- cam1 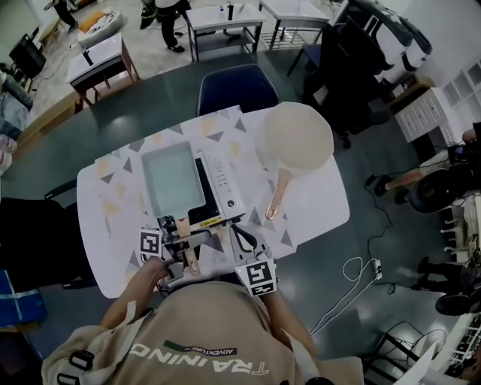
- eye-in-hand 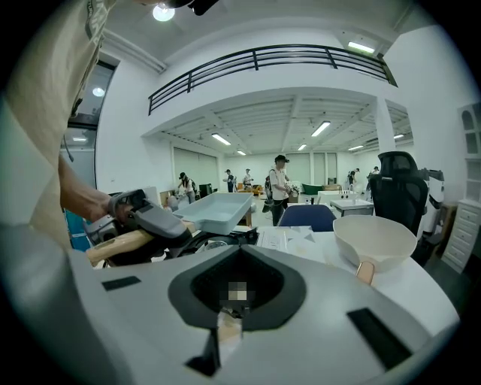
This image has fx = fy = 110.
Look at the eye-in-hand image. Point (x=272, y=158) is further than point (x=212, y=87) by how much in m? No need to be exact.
3.7 metres
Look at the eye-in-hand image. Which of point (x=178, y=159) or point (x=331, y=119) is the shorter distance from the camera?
Point (x=331, y=119)
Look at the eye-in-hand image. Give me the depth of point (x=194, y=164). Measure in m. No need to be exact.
4.6 metres
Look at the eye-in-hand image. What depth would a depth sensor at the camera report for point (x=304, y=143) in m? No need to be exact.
4.5 metres
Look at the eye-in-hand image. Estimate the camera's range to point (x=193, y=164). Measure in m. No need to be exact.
4.5 metres
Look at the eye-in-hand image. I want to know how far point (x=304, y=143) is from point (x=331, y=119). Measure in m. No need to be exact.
2.1 metres
